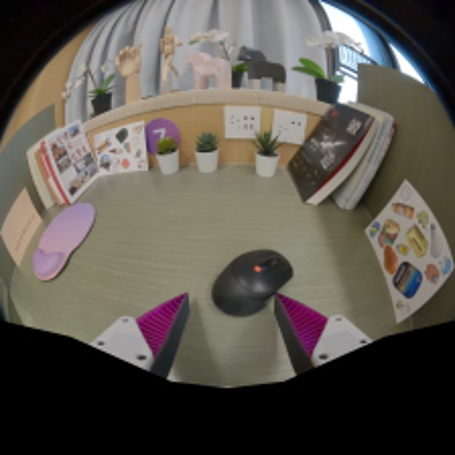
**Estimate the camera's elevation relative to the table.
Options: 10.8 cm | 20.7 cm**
20.7 cm

